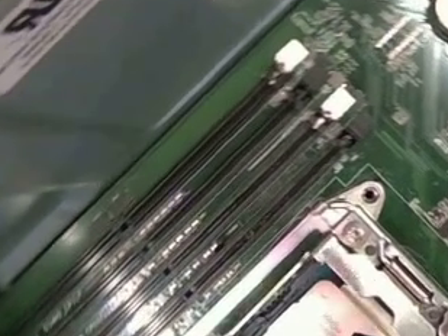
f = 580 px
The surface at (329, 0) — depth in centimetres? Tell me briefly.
19.0cm, roughly.
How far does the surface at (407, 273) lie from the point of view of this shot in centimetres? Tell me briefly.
About 18.2cm.
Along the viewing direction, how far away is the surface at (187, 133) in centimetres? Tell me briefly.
About 19.7cm.
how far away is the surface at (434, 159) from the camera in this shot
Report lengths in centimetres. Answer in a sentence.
I'd say 18.6cm.
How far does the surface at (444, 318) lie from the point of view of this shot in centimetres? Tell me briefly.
Approximately 18.1cm.
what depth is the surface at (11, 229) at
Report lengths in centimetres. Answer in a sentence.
It's 17.5cm away.
